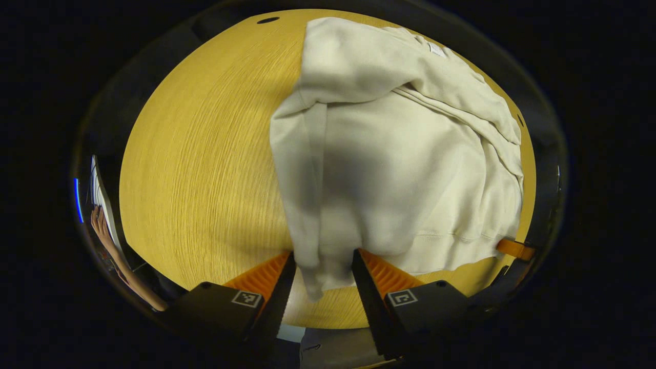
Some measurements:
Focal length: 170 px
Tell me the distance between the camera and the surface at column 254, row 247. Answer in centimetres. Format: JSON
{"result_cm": 15.3}
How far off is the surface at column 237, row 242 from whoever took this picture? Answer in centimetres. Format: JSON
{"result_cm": 15.2}
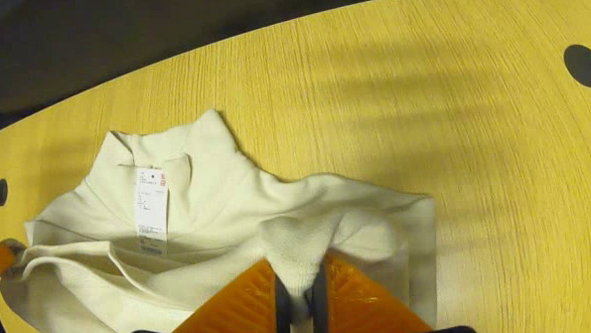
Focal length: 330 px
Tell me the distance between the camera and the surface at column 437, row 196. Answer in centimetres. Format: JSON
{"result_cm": 24.6}
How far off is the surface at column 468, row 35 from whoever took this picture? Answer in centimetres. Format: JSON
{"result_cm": 27.2}
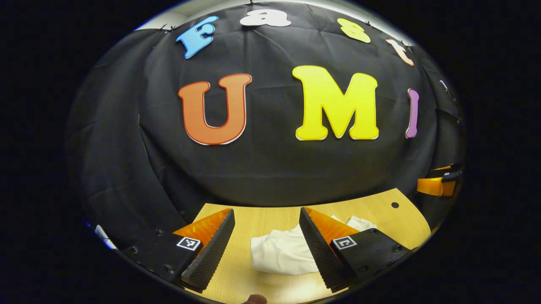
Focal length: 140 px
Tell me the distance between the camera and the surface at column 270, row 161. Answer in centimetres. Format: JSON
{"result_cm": 56.0}
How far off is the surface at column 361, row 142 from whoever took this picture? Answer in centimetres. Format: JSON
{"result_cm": 51.4}
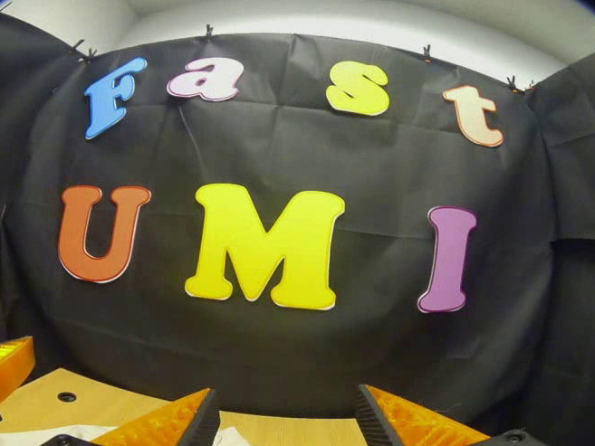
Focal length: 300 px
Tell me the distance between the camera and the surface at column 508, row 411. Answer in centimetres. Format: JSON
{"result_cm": 60.4}
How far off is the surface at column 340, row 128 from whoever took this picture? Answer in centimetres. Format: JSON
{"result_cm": 79.3}
